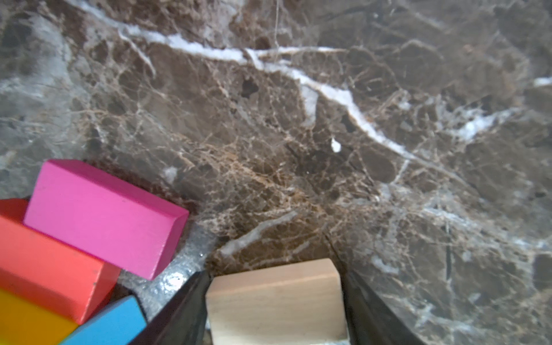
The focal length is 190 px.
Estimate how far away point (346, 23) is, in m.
0.09
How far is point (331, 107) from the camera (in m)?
0.09
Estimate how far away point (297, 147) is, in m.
0.10
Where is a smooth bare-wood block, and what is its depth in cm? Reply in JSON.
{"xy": [280, 304], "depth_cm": 8.3}
